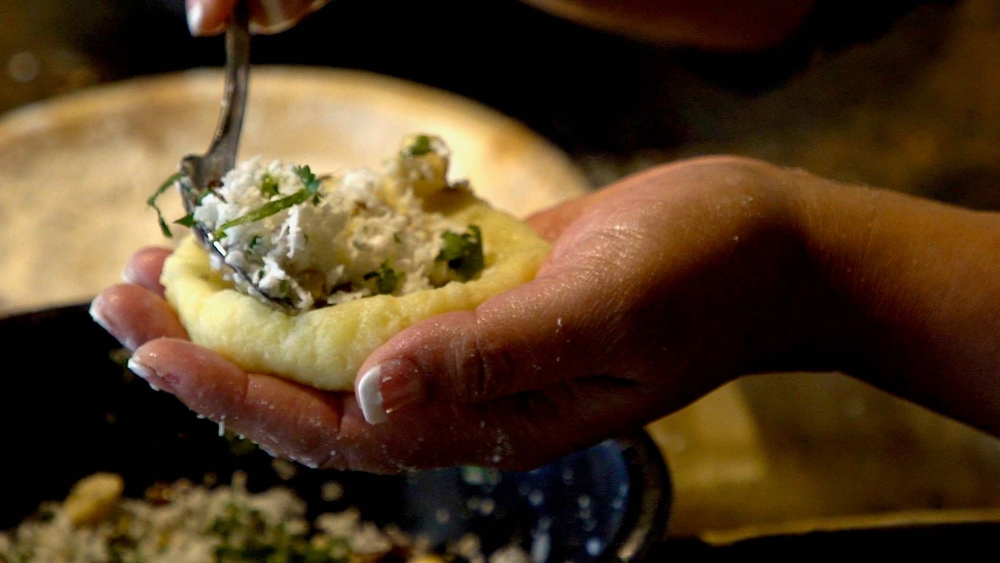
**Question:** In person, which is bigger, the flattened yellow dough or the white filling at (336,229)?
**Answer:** flattened yellow dough

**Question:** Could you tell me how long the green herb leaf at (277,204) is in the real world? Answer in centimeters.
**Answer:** 2.9

